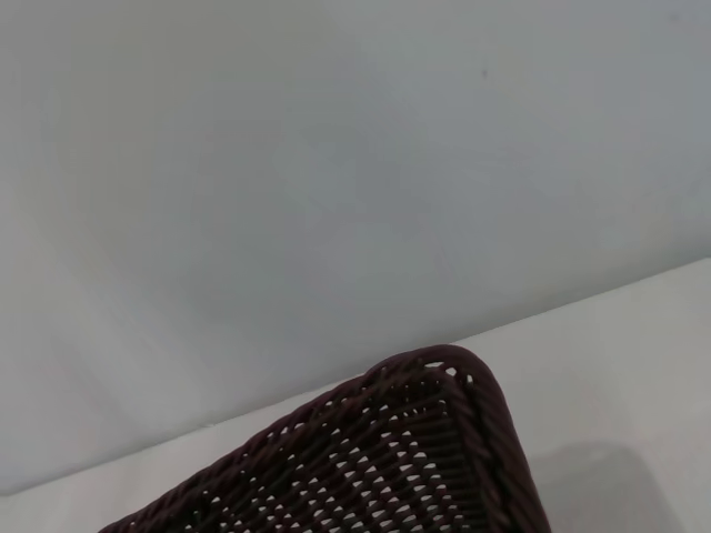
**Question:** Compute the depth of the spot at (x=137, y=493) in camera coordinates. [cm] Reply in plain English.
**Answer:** The spot at (x=137, y=493) has a depth from the camera of 59.0 cm.

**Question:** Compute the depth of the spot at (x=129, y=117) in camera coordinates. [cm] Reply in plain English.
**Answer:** Along the camera's viewing axis, the spot at (x=129, y=117) is 41.2 cm out.

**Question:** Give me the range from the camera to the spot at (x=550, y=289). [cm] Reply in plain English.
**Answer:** The spot at (x=550, y=289) has a depth from the camera of 46.8 cm.

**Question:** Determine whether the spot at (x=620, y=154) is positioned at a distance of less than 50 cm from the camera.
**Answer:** Yes.

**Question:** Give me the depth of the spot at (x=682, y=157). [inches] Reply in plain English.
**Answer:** The spot at (x=682, y=157) lies at roughly 15.4 in from the camera.

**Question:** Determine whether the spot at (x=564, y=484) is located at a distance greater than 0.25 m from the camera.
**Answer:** Yes.

